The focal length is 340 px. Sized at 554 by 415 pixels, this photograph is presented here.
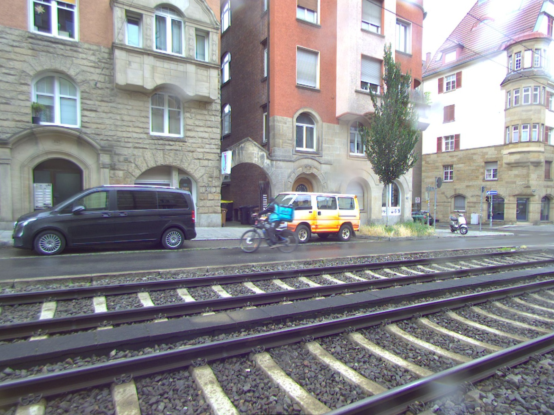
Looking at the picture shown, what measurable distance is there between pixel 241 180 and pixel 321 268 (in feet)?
46.4

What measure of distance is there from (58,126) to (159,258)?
7.78m

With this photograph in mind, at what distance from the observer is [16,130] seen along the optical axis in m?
12.2

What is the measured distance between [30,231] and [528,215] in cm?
3843

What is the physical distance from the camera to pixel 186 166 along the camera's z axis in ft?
51.1

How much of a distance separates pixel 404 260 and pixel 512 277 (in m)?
2.52

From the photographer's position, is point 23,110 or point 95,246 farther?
point 23,110

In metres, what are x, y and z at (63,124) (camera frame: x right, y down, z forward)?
(-8.27, -3.10, 13.37)

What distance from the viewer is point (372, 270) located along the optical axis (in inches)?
326

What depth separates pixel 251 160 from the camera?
56.6 feet

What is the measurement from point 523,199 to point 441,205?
790 centimetres

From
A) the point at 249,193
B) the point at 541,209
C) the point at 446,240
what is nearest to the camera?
the point at 446,240

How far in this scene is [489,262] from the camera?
10104 millimetres

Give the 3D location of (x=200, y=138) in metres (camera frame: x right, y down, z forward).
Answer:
(-3.52, -3.08, 15.83)

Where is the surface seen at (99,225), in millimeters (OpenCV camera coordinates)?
(-5013, 497, 9704)

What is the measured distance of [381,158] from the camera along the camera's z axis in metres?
17.8

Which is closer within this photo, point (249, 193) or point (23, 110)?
point (23, 110)

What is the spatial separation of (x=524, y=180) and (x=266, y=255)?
31.7m

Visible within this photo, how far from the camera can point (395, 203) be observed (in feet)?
76.1

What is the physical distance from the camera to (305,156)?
61.9 ft

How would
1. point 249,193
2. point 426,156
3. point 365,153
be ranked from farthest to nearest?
point 426,156 → point 249,193 → point 365,153

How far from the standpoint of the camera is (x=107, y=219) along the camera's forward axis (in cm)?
972

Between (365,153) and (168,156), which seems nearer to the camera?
(168,156)
